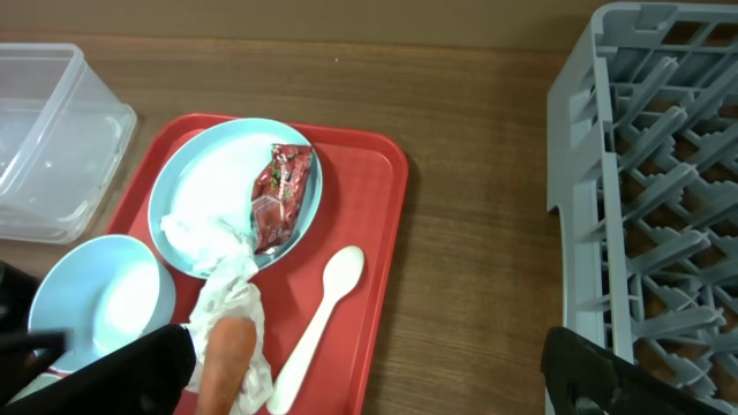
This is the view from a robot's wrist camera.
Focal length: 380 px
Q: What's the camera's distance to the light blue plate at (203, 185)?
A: 411 millimetres
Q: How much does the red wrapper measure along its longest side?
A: 113 millimetres
